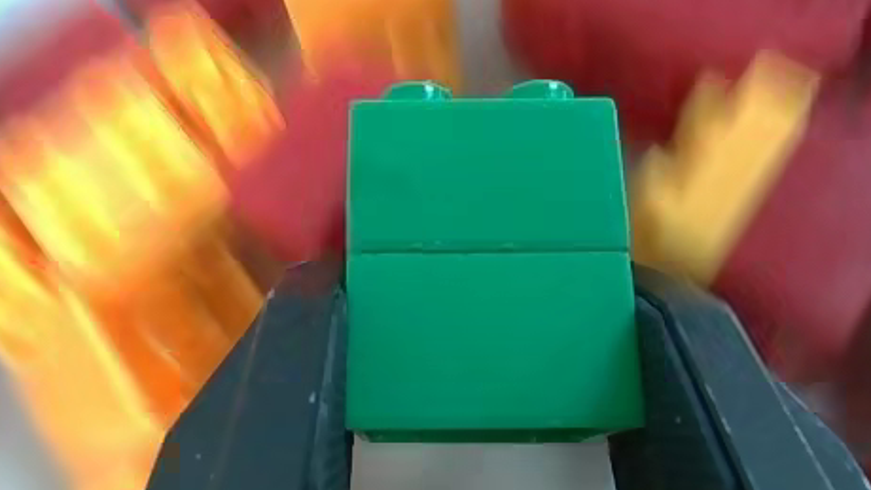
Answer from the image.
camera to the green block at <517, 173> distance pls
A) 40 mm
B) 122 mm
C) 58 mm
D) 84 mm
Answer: D)
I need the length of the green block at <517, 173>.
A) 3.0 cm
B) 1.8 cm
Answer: A)
